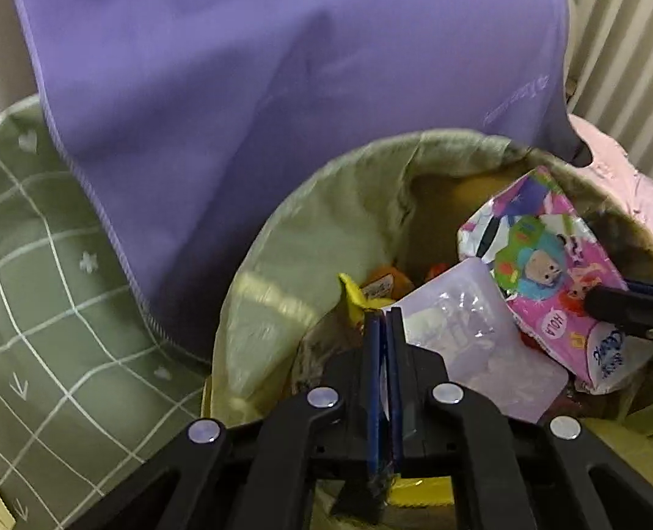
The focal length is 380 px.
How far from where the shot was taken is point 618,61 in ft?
3.58

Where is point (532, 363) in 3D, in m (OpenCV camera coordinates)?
(0.090, 0.045, 0.146)

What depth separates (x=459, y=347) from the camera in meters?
0.14

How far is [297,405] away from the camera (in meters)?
0.08

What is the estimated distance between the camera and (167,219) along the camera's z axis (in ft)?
0.61

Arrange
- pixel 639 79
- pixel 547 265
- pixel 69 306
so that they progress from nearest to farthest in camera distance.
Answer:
pixel 547 265, pixel 69 306, pixel 639 79

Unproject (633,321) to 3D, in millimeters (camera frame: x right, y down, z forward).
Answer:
(123, 26, 115)

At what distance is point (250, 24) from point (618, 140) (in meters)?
1.91

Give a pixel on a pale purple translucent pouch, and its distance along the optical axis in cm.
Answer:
[466, 331], 14.7 cm

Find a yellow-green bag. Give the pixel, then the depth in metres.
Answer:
(283, 270), 0.153 metres

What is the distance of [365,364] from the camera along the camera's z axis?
9.3cm

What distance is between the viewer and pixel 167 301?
0.21m

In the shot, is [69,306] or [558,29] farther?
[558,29]

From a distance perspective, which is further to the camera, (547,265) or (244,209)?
(244,209)

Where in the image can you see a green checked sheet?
[15,283]

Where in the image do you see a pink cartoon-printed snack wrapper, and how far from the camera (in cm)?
(539, 264), 15.1 cm

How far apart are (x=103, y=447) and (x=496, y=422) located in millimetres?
207

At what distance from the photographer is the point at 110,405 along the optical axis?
0.18 metres

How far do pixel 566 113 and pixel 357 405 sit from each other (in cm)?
104.4

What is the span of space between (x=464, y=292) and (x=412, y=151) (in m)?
0.08

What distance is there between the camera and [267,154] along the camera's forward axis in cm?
19.8

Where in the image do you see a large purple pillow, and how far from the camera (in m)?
(283, 38), 0.164 m
